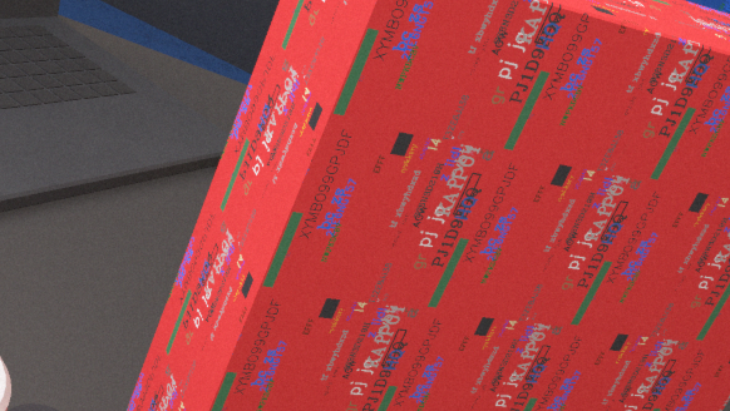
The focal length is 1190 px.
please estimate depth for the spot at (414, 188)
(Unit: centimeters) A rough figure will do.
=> Approx. 33 centimetres
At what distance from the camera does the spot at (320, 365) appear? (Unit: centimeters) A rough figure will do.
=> Approx. 35 centimetres
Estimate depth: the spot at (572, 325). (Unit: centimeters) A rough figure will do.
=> Approx. 38 centimetres
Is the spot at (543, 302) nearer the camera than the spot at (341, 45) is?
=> No
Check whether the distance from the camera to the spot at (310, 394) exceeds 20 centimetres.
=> Yes
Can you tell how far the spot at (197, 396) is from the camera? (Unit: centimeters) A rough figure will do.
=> Approx. 35 centimetres
